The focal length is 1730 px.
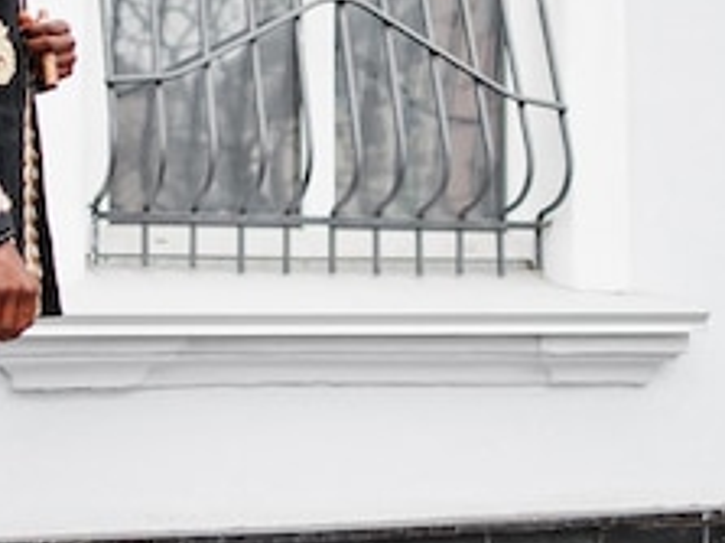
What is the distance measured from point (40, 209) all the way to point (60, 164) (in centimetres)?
156

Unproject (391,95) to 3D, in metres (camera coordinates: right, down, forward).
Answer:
(0.09, -0.55, 5.45)

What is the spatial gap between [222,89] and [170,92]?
0.54 ft

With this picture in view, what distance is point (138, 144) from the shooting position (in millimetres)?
5149

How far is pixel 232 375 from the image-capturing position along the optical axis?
4.91 metres

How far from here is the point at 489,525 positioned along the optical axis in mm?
5102

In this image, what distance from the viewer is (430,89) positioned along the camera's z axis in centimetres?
549

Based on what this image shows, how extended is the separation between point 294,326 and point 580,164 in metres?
1.15

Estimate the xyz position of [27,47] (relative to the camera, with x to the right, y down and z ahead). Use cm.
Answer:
(-63, -43, 330)

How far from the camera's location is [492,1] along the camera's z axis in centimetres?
555

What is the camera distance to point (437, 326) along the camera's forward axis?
197 inches

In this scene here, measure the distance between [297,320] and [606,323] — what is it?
0.97 meters

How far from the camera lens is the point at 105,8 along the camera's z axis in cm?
507

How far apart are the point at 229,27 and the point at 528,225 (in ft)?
3.67

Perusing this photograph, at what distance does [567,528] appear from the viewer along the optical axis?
17.1ft

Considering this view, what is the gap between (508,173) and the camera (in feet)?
18.2

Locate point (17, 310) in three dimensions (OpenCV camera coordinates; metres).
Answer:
(-0.58, 0.07, 2.93)
